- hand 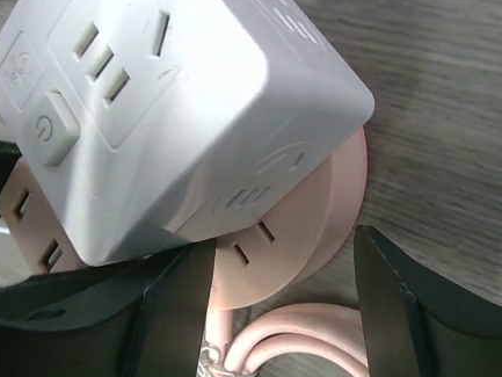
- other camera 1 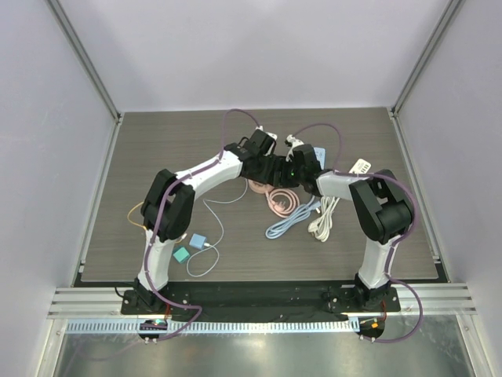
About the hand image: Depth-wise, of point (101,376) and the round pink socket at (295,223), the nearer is point (101,376).
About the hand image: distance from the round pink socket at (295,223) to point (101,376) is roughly 8.0 centimeters
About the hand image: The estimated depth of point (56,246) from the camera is 12.7 centimeters.
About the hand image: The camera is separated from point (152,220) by 9.0 centimeters.
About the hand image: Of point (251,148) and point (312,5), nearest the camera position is point (251,148).
